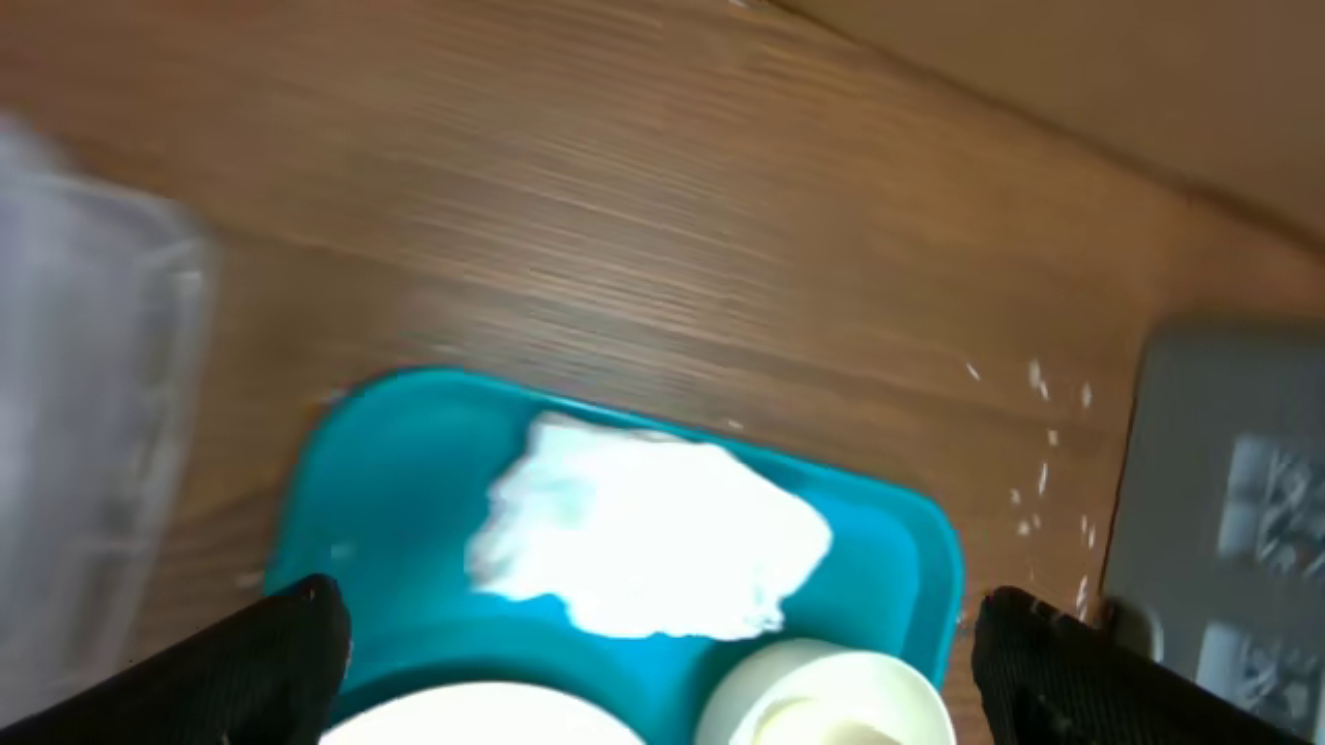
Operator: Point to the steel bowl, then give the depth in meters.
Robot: no steel bowl in this image
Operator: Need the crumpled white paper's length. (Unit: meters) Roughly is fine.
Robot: 0.13 meters
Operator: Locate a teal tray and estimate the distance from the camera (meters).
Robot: (384, 456), 0.26 meters
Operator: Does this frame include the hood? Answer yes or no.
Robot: no
